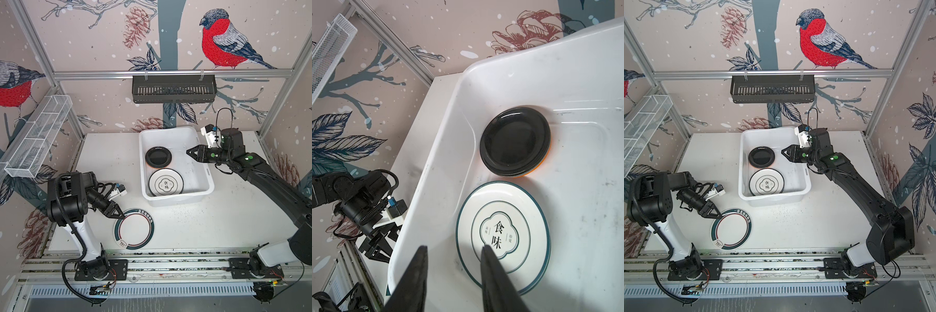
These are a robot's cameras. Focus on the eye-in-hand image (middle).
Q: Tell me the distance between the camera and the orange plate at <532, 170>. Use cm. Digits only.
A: 34.9
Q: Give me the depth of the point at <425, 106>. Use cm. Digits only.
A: 70.4
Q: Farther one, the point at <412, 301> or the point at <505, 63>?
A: point at <505, 63>
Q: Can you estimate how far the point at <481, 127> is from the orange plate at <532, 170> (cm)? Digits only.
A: 15.5
